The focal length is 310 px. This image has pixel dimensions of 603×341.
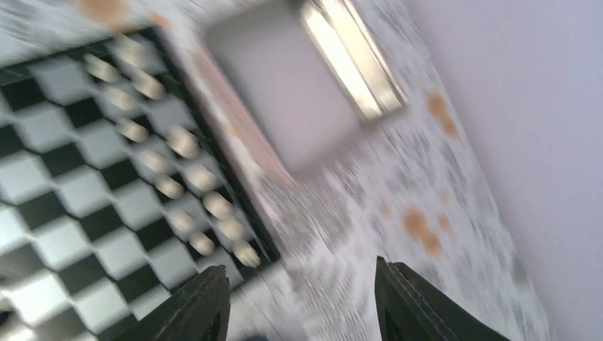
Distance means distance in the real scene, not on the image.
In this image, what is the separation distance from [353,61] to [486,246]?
13.51 inches

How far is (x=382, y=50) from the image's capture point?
1.397 feet

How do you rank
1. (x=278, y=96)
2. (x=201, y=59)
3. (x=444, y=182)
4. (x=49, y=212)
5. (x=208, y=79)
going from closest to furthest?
(x=49, y=212) → (x=201, y=59) → (x=208, y=79) → (x=278, y=96) → (x=444, y=182)

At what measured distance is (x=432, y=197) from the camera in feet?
1.423

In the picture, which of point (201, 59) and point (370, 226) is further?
point (370, 226)

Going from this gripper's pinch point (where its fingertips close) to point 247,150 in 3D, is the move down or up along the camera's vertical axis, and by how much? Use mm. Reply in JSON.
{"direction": "up", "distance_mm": 60}

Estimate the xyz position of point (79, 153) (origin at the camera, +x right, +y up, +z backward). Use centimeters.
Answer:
(-19.6, 1.7, -26.6)

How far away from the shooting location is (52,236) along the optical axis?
253mm

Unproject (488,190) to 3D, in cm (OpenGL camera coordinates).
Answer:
(29.2, -2.6, -47.8)

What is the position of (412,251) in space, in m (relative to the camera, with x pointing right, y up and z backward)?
(0.149, -0.105, -0.412)

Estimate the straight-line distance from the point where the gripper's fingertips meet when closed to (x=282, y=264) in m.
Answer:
0.257

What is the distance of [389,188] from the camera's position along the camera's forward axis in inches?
16.02

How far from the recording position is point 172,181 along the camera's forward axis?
11.41 inches

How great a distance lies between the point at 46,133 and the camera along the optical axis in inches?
10.18

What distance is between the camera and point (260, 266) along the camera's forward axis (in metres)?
0.317

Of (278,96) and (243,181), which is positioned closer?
(243,181)

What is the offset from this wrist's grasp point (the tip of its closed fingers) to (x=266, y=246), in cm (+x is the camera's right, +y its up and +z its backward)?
(-4.0, -4.3, -22.6)

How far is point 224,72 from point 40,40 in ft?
0.540

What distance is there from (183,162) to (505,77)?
40.6 centimetres

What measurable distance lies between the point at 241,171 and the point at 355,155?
5.79 inches

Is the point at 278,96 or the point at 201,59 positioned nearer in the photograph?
the point at 201,59

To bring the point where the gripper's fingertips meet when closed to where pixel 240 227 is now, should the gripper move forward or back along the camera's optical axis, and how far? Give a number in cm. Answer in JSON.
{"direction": "forward", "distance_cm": 21.6}

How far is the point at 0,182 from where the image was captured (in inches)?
9.61

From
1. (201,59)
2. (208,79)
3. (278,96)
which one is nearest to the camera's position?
(201,59)

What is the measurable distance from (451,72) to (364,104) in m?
0.163

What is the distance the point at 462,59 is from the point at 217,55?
13.18 inches

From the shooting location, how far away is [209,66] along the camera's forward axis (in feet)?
0.963
